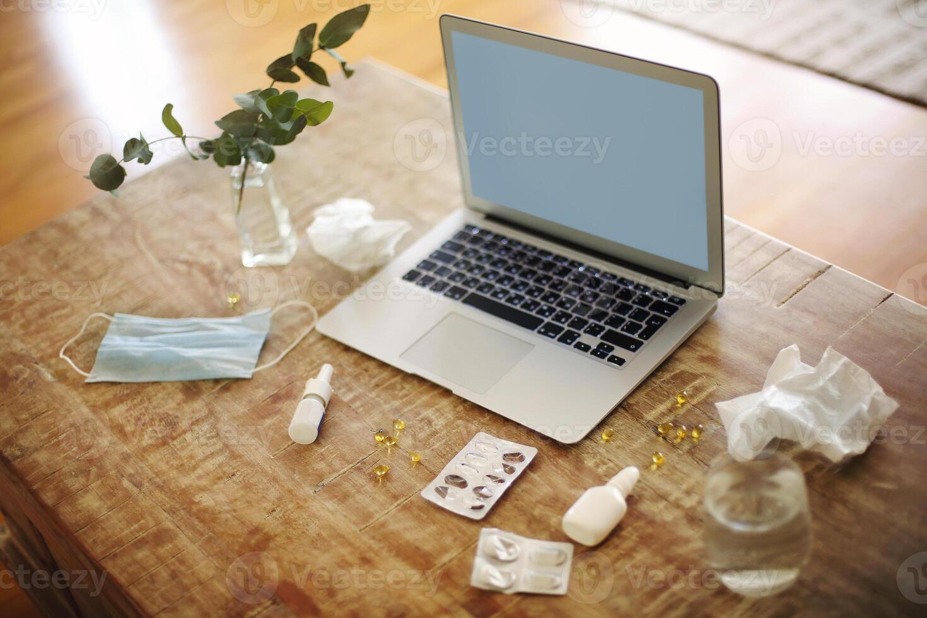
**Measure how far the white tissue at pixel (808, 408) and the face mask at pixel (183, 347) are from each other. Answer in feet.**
I get 2.1 ft.

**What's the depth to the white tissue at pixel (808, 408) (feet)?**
Estimated at 4.2 ft.

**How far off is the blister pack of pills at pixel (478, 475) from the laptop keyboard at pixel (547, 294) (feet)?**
It's about 0.8 ft.

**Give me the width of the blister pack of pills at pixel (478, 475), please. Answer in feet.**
I'd say 0.2 ft.

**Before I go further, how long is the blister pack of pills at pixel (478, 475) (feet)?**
About 0.3 ft, I think.

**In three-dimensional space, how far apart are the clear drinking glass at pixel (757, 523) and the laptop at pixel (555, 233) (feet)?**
Close to 1.5 ft.

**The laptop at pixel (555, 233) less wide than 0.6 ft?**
Nope.

